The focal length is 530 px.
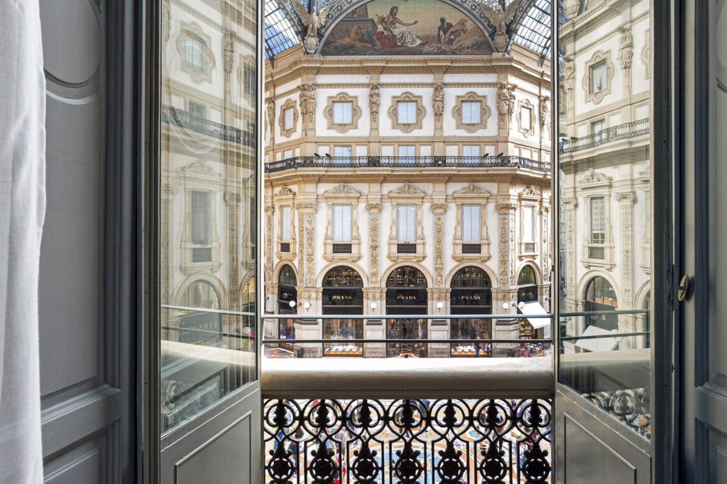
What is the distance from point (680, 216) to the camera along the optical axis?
45.1 inches

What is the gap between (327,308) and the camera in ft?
53.1

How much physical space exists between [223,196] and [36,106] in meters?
0.86

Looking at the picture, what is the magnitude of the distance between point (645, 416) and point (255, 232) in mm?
1320

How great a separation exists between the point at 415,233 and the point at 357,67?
16.9 feet

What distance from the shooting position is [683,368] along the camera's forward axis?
3.75ft

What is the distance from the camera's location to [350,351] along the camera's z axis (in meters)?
15.8

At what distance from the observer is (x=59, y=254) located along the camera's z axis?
1.06 meters

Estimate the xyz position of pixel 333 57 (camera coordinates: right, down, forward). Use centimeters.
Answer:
(-85, -538, 1543)

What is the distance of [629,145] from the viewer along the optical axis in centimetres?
136

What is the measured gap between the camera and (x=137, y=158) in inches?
48.6

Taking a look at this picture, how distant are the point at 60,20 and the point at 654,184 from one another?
1291 mm

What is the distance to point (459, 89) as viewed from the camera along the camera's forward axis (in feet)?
51.1

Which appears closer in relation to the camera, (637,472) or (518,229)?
(637,472)

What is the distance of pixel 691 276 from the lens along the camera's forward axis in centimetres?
111

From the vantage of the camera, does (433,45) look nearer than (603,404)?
No

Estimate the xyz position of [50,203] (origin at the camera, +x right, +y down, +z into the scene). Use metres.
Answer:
(-0.58, -0.07, 1.03)

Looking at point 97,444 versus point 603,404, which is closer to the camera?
point 97,444

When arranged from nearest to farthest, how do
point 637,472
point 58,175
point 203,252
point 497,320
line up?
point 58,175
point 637,472
point 203,252
point 497,320

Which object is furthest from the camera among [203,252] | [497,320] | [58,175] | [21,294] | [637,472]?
[497,320]

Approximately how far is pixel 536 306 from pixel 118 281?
329 centimetres

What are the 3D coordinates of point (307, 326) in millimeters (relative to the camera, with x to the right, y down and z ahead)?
(-1573, 2416, 15485)

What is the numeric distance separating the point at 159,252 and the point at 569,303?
125 cm
